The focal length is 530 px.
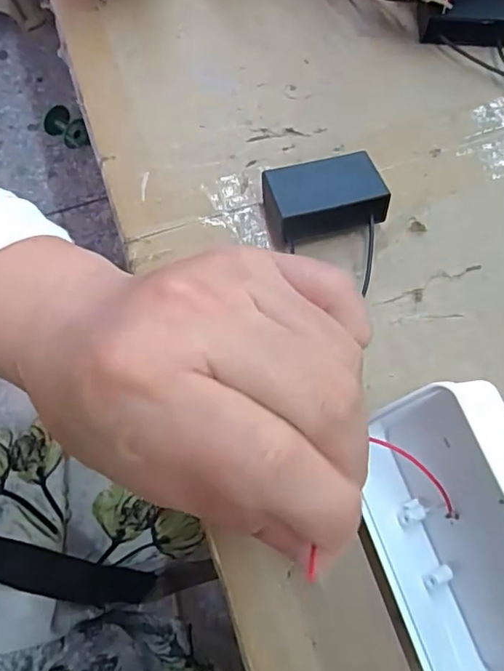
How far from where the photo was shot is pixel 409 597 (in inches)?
6.97

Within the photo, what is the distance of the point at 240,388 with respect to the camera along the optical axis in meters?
0.122

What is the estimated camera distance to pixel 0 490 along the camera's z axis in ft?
1.134

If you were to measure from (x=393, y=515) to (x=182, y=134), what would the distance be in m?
0.189

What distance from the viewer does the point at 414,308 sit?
0.219 metres

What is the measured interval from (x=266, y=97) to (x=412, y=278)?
11.8 cm

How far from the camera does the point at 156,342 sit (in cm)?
12.1

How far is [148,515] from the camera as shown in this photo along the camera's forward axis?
14.69 inches

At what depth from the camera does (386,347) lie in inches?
8.51

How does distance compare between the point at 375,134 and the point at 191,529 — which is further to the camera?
the point at 191,529

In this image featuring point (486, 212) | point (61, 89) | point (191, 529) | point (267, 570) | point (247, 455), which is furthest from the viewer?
point (61, 89)

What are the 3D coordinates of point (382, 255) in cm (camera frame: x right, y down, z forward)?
(5.7, -3.5, 22.6)

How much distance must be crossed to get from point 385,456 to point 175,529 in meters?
0.230

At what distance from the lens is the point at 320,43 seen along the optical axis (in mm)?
269

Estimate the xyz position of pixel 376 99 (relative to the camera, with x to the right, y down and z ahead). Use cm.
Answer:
(6.3, -12.0, 25.6)

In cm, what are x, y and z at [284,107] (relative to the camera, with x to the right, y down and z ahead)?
(1.7, -11.3, 25.3)

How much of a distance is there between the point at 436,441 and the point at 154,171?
0.169m

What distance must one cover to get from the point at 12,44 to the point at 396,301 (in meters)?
1.518

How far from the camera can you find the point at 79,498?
369mm

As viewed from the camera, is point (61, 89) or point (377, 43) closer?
point (377, 43)

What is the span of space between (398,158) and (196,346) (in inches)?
6.76

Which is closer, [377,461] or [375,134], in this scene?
[377,461]

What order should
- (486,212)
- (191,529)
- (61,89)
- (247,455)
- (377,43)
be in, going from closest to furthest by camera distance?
(247,455) → (486,212) → (377,43) → (191,529) → (61,89)
